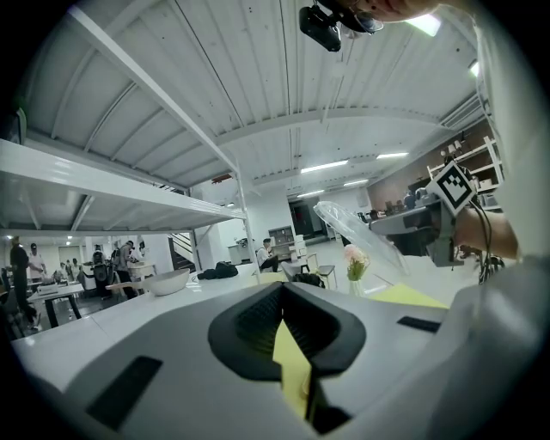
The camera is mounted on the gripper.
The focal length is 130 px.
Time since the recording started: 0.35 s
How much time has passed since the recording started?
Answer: 0.35 s have passed since the recording started.
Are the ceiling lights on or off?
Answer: Switched on
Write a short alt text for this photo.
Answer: A fisheye view from a gripper with black fingers over a white table, in a large room with people in the background.
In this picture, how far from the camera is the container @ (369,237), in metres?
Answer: 0.20 metres
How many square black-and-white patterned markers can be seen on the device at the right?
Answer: There is one patterned marker visible.
